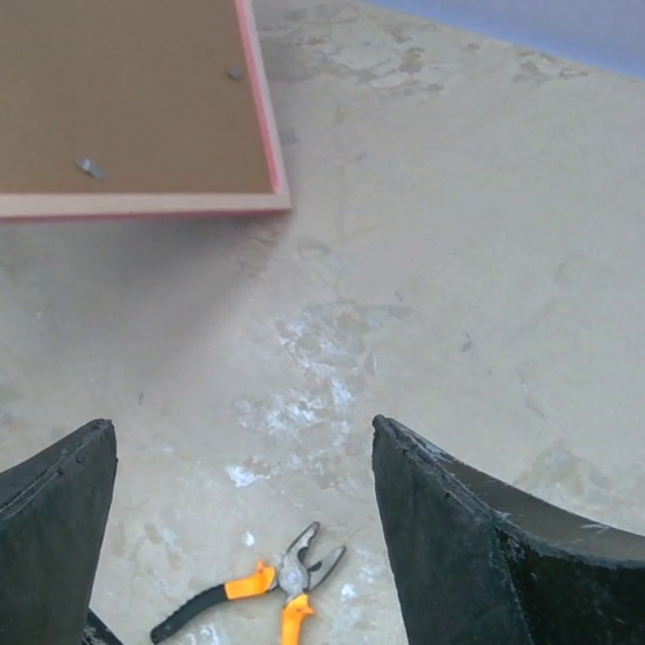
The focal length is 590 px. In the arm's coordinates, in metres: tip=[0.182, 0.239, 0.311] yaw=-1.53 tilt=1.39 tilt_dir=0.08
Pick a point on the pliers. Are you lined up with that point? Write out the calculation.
Pliers: at (294, 577)
Going straight down, the gripper lands at: (325, 602)
Gap right in the picture ≈ -0.019 m
Gap up in the picture ≈ 0.015 m
Picture right, in the arm's axes = (cos(yaw), sin(yaw)) = (cos(-1.53), sin(-1.53)) = (0.041, -0.999)
Picture up, in the arm's axes = (-sin(yaw), cos(yaw)) = (0.999, 0.041)
Move = gap right × picture right + gap up × picture up = -0.019 × (0.041, -0.999) + 0.015 × (0.999, 0.041) = (0.014, 0.020) m
New position = tip + move = (0.182, 0.239) + (0.014, 0.020) = (0.196, 0.259) m
Distance to move = √(0.014² + 0.020²) = 0.024 m
Lined up (within 0.02 m)? 0.024 ≥ 0.02, so no
